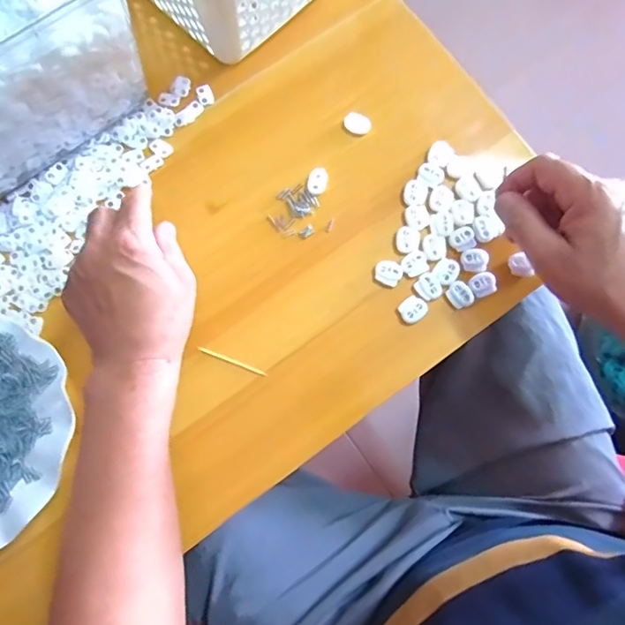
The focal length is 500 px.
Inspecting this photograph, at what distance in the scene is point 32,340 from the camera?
1.250 ft

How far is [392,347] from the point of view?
16.33 inches

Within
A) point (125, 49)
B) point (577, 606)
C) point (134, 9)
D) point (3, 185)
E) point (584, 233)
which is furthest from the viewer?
point (134, 9)

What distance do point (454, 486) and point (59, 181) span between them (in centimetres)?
45.3

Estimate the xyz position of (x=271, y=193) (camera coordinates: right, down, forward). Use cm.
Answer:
(-3.5, -10.1, 42.8)

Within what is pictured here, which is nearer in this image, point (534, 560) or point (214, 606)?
point (534, 560)

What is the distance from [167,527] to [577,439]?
1.194 ft

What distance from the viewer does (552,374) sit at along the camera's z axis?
0.47 m

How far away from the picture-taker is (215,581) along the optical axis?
447 mm

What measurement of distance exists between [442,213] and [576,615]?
293 millimetres

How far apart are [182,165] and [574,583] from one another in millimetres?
420

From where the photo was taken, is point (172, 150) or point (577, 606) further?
point (172, 150)

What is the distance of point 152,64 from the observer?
18.21 inches

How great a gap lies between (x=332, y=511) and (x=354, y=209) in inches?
11.12

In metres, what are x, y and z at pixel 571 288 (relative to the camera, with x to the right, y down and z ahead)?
(0.173, -0.016, 0.334)

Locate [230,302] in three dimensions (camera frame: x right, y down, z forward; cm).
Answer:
(-6.8, -0.8, 41.5)

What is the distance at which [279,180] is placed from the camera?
16.99 inches

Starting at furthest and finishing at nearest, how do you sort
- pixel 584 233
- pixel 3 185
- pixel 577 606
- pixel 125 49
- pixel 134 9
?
pixel 134 9 → pixel 3 185 → pixel 125 49 → pixel 584 233 → pixel 577 606

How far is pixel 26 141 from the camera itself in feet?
1.27

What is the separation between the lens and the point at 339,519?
475 millimetres

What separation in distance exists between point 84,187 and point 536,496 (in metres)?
0.48

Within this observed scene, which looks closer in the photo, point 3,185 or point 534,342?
point 3,185

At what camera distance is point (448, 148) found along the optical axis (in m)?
0.43
